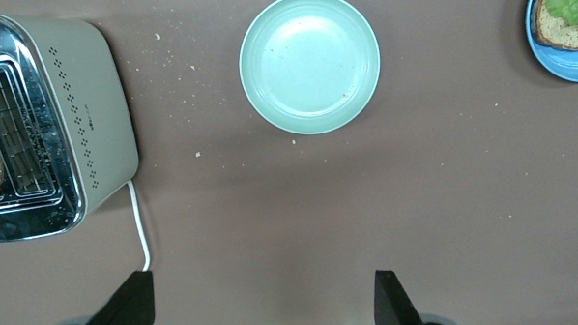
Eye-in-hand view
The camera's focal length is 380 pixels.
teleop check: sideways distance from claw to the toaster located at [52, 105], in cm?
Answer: left: 23.9
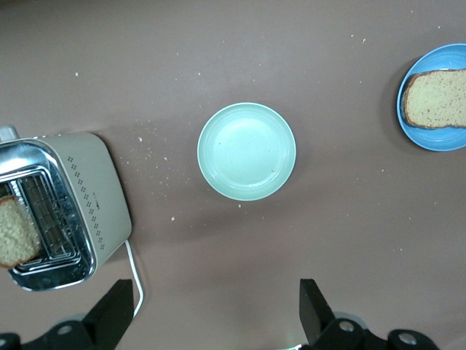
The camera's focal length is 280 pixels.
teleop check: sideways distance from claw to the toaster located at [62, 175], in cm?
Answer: left: 25.5
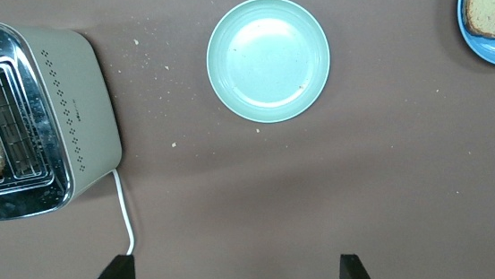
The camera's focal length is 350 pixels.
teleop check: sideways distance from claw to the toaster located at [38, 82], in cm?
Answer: left: 26.2
